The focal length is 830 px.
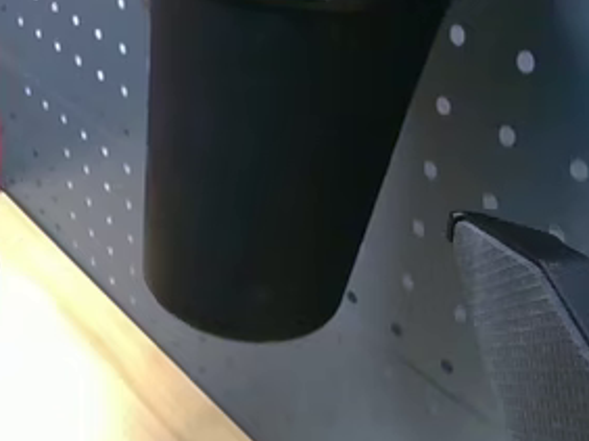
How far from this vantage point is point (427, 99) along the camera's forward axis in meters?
0.278

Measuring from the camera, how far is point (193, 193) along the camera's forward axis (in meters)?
0.207

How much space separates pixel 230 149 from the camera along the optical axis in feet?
0.635

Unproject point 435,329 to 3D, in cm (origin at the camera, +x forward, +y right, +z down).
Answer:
(31.3, 5.1, 4.0)

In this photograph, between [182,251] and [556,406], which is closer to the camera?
[556,406]

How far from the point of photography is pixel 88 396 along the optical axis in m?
0.469

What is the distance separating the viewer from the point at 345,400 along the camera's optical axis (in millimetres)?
372

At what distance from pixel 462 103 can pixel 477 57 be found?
0.017m

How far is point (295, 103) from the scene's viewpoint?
18.4 centimetres

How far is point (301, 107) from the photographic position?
0.606 feet

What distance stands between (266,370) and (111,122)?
0.518 feet

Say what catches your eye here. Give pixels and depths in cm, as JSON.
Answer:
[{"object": "black cup", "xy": [253, 103], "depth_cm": 18.5}]

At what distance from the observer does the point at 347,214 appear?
0.700ft

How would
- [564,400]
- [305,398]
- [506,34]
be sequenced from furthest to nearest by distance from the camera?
[305,398], [506,34], [564,400]

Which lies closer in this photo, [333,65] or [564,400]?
[564,400]

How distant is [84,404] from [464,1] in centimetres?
32.1

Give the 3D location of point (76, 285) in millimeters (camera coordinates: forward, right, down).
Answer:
(540, -146, 44)

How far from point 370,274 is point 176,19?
167 mm
